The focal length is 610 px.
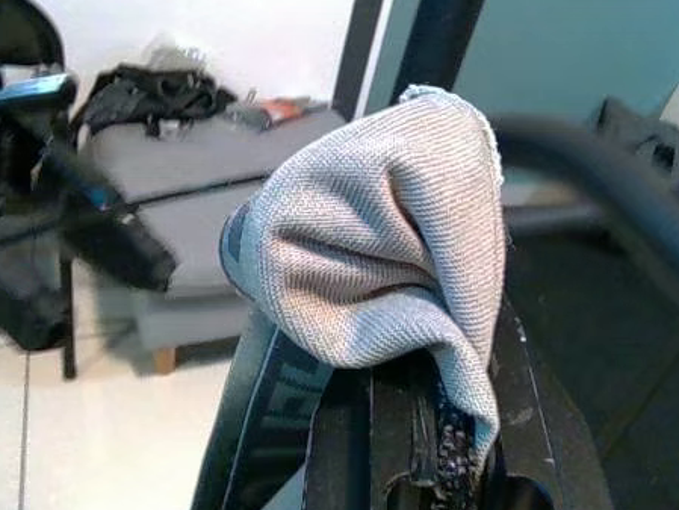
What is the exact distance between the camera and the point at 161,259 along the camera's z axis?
0.743 feet

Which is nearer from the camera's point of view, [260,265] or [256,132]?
[260,265]

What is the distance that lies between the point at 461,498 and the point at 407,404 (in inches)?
0.46

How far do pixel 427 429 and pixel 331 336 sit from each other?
0.015m

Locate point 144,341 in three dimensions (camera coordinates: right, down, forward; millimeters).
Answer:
(-299, 131, 978)

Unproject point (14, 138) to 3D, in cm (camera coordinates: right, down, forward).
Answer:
(-11.1, -4.0, 21.3)

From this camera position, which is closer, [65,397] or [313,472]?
[313,472]

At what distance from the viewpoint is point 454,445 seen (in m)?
0.071

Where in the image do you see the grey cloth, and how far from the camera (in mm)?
[384, 232], 72 mm

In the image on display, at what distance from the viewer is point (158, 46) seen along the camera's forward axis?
1152mm

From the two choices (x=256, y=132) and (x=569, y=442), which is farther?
(x=256, y=132)

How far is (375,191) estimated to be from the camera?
0.071 m

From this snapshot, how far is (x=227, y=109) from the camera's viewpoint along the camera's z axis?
1.175m

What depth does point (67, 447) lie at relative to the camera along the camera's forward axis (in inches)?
39.08

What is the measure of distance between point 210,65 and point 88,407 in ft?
2.163

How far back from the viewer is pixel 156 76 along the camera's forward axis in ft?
3.671

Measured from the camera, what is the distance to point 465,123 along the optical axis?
0.073 metres
